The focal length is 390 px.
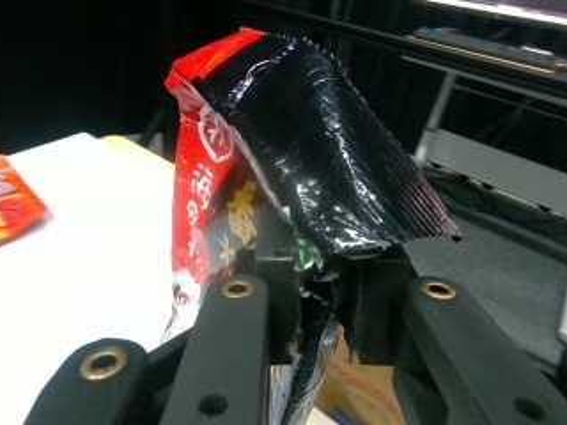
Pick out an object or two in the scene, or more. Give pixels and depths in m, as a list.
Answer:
- crinkled packet [302, 151]: 0.086 m

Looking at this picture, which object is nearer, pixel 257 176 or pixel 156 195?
pixel 257 176

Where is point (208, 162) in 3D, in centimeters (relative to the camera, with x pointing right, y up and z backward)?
(-2.6, 1.7, -13.2)

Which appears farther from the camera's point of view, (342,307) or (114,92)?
(114,92)

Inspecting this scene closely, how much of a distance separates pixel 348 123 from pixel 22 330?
1.403 feet

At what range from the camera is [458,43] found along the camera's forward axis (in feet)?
4.033

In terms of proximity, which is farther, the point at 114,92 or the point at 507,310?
the point at 114,92

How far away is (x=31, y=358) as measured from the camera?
1.182 ft

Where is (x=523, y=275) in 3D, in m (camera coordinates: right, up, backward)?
(0.959, -0.252, -1.546)

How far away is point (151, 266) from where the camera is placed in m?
0.475

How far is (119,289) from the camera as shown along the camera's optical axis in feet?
1.445

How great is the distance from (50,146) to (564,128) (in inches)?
70.76

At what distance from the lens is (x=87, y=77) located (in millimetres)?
1388

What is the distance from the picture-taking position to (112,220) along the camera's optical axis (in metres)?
0.534

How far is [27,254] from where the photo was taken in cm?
46.3

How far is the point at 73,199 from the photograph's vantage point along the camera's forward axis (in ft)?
1.836

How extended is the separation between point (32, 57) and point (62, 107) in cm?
19.5

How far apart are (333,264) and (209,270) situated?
85mm
